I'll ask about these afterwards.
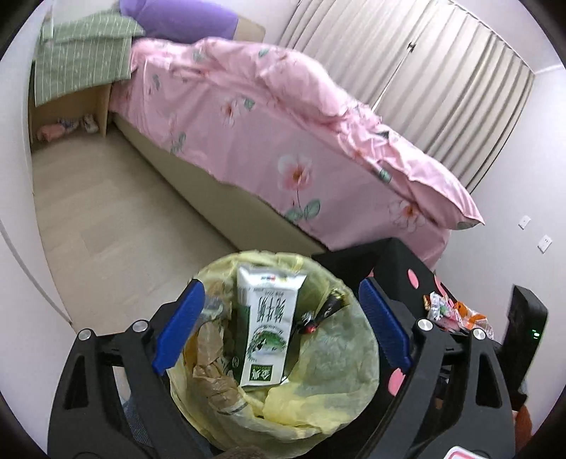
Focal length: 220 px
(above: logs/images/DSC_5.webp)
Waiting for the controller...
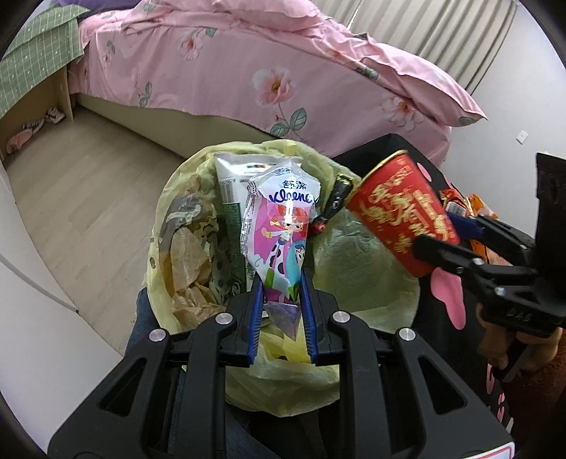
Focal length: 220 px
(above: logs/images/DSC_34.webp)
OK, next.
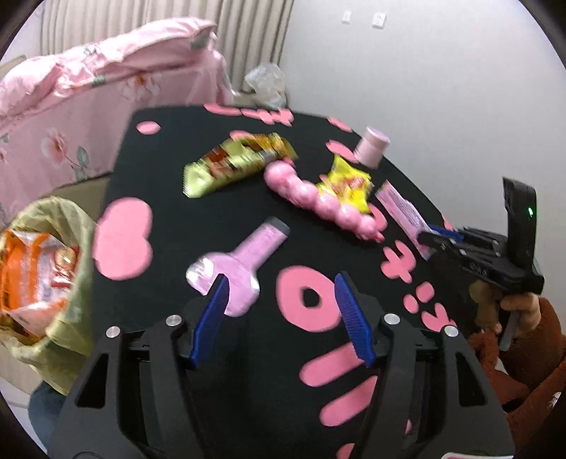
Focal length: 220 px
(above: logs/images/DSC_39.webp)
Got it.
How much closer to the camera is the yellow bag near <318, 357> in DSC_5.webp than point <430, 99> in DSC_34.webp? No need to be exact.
4 inches
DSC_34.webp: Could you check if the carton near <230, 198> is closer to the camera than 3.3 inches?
no
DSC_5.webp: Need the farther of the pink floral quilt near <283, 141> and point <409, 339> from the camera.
the pink floral quilt near <283, 141>
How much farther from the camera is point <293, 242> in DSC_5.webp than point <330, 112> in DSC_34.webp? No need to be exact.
9 inches
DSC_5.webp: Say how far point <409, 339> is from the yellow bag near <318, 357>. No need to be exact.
8 inches
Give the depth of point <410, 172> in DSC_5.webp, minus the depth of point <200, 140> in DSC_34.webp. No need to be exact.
-9 inches
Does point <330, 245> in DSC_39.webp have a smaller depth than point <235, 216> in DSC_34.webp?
no
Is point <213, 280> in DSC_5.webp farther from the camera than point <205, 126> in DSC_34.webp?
no
